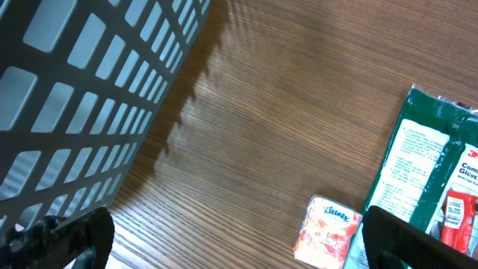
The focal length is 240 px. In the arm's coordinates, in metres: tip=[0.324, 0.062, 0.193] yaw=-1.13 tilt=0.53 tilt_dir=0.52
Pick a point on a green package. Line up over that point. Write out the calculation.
Green package: at (429, 167)
Where the gripper would land: (246, 175)
Error right in the picture ≈ 0.211 m
Error up in the picture ≈ 0.014 m
Picture right, in the arm's axes = (cos(yaw), sin(yaw)) = (cos(-1.13), sin(-1.13)) = (0.427, -0.904)
Picture up, in the arm's axes = (-sin(yaw), cos(yaw)) = (0.904, 0.427)
Move = error right × picture right + error up × picture up = 0.211 × (0.427, -0.904) + 0.014 × (0.904, 0.427) = (0.103, -0.185) m
Goal = tip + move = (0.324, 0.062) + (0.103, -0.185) = (0.427, -0.123) m
Distance to move = √(0.103² + (-0.185)²) = 0.212 m
Lined up before moving (within 0.02 m)? 0.212 ≥ 0.02, so no
